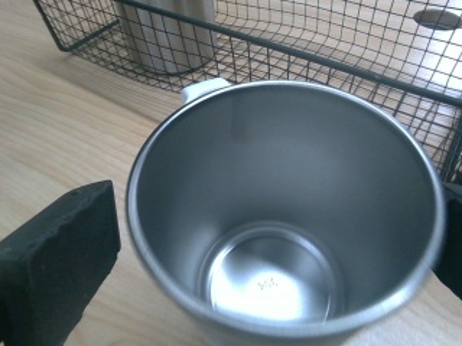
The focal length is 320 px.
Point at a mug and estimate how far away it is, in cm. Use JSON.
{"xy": [282, 216], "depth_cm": 13.4}
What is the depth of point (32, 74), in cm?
31.4
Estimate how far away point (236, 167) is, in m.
0.118
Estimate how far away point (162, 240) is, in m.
0.095
